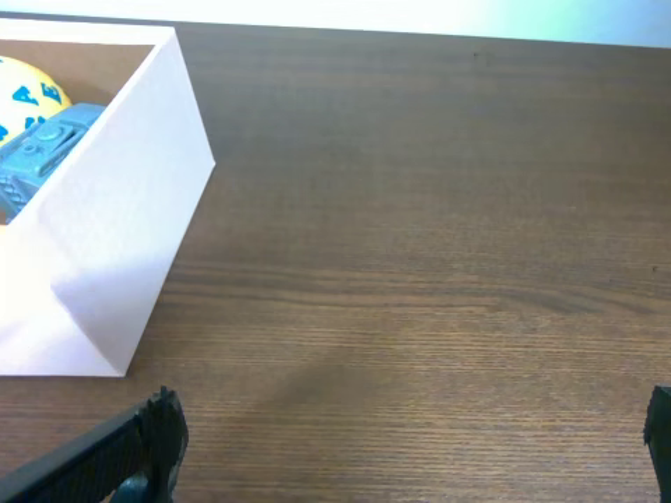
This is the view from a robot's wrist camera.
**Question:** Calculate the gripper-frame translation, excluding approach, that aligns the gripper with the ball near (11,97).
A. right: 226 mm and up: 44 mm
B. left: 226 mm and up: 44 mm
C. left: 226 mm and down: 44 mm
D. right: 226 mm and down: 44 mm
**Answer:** B

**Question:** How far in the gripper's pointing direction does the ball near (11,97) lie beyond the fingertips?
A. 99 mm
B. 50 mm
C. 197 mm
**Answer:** C

